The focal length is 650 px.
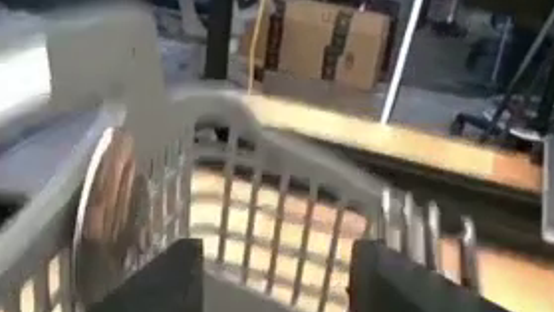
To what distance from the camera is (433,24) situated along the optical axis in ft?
2.790

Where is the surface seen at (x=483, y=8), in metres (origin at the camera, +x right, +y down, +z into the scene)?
(0.229, -0.165, 0.753)

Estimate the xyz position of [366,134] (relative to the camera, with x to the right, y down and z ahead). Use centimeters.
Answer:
(7.8, -2.0, 59.3)

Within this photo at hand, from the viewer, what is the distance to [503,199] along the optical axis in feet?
1.607

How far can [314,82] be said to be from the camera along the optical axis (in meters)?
3.057

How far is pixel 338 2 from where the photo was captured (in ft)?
10.193

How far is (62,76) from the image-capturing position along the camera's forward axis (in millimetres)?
138

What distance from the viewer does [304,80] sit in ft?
10.068

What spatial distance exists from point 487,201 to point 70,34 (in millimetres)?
408

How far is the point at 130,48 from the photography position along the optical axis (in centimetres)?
16.7

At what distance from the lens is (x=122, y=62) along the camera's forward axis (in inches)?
6.46

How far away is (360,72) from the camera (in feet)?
9.972

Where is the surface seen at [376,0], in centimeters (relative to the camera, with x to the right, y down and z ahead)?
(46.5, -74.2, 315.7)
